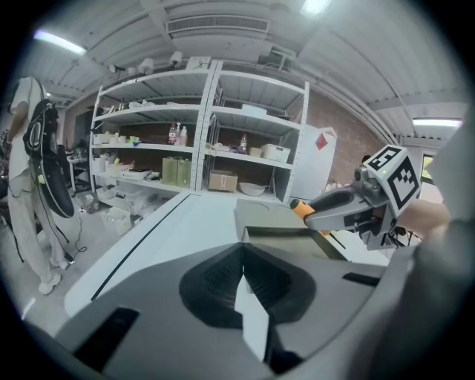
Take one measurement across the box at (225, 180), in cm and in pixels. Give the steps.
Real span: about 28.7 cm
Edge pixels: (209, 179), (237, 182)
Apparent span = sqrt((237 - 209)^2 + (182 - 179)^2) = 28 px
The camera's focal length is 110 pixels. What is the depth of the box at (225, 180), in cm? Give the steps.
Distance from the camera = focal length * real span / apparent span = 110 * 28.7 / 28 = 112.8 cm
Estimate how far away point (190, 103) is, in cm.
139.0
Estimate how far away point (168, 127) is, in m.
1.46
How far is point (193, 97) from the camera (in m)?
1.33
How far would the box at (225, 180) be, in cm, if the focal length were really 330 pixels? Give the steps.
Distance from the camera = focal length * real span / apparent span = 330 * 28.7 / 28 = 338.2 cm
